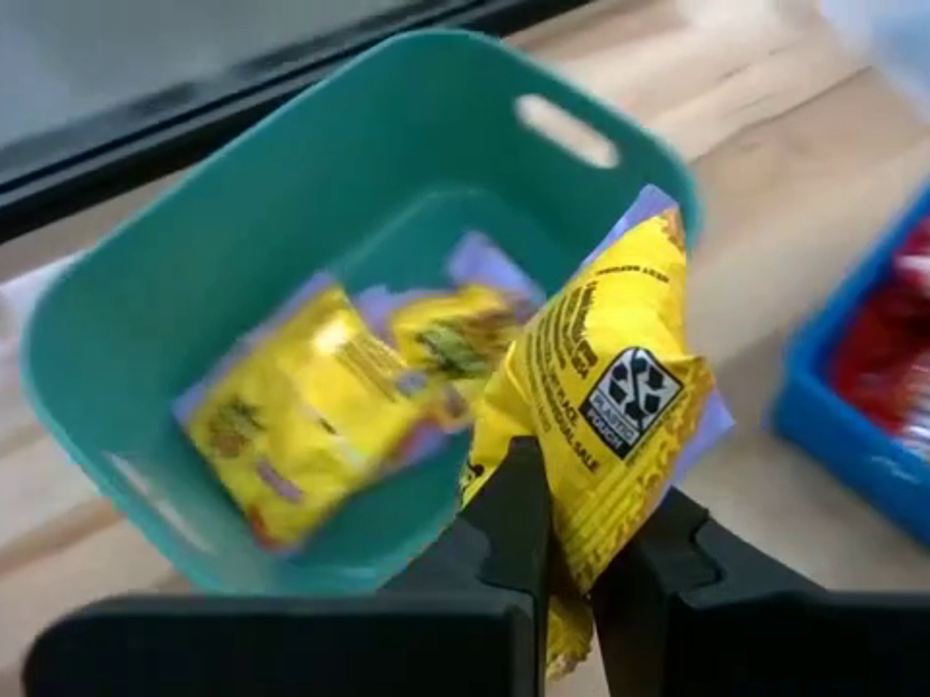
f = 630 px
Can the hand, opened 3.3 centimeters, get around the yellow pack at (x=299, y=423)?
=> No.
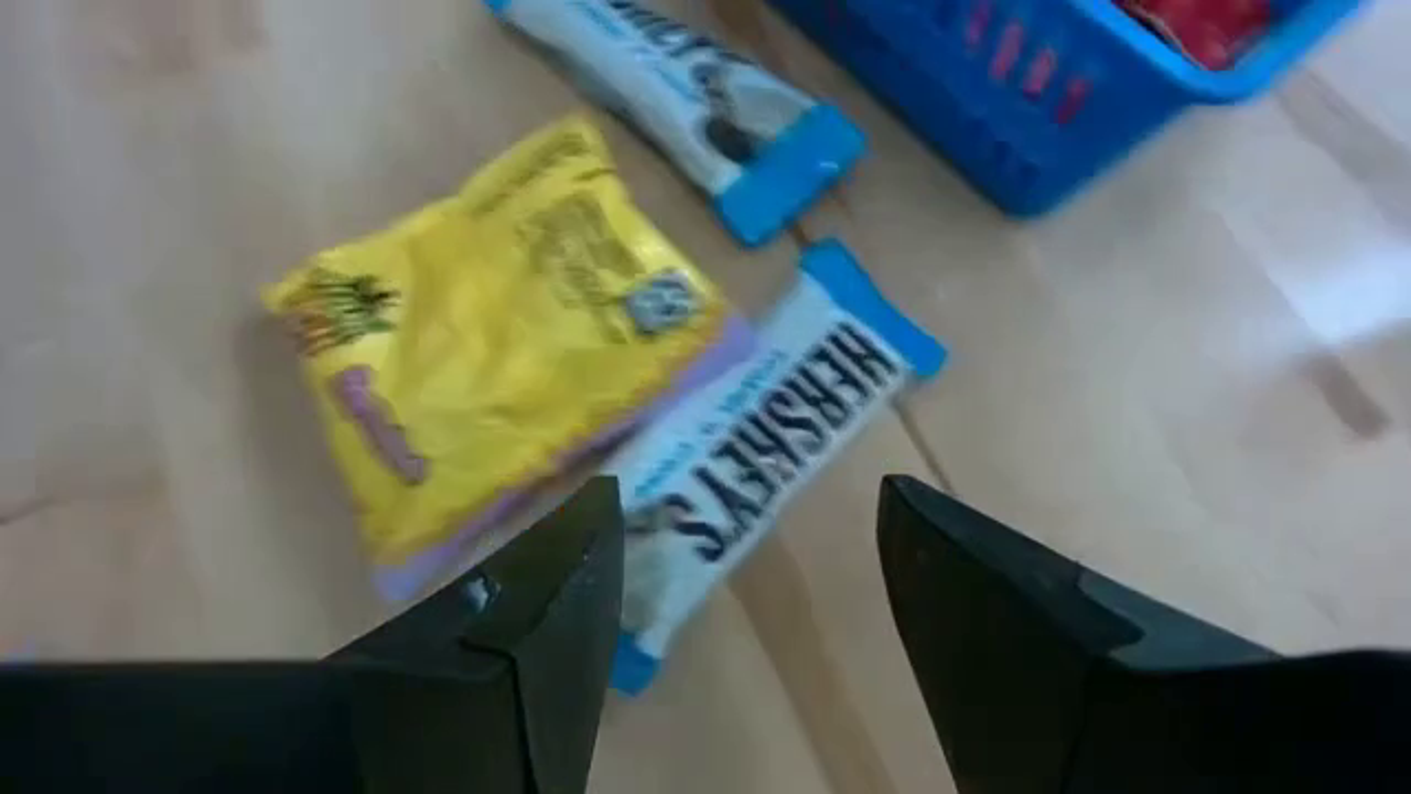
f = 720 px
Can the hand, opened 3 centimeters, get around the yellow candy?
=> No.
